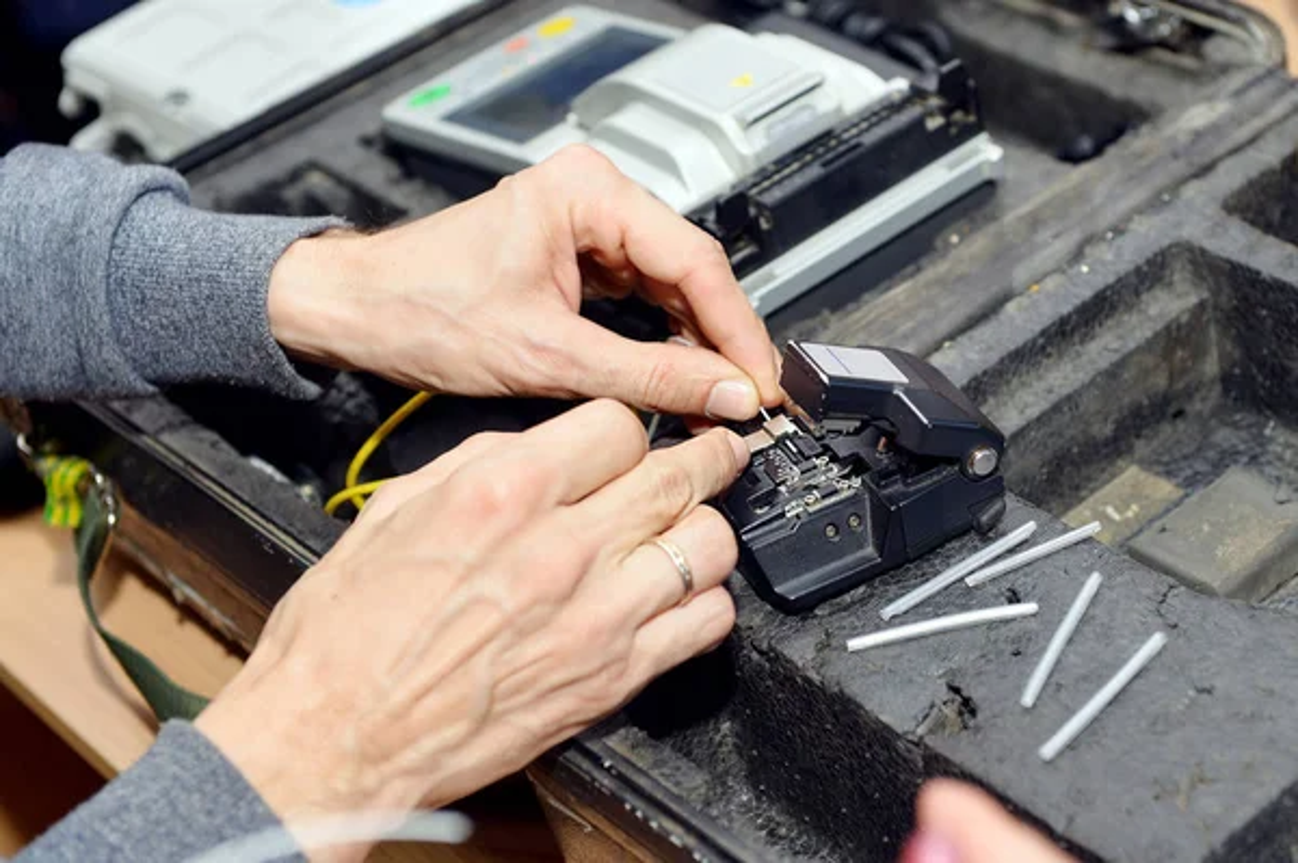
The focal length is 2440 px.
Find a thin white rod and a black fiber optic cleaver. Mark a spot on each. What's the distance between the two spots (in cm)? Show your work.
Thin white rod: pixel (942, 626), depth: about 72.0 cm
Black fiber optic cleaver: pixel (859, 474), depth: about 75.0 cm
Difference in the image plane: about 4.9 cm
Depth difference = 75.0 - 72.0 = 3.0 cm
Straight-line distance = sqrt(difference in the image plane^2 + depth difference^2) = sqrt(4.9^2 + 3.0^2) = 5.7 cm
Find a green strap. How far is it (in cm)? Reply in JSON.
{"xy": [87, 559], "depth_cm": 91.0}
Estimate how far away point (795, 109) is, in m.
0.906
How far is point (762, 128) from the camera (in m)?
0.900
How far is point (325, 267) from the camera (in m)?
0.838
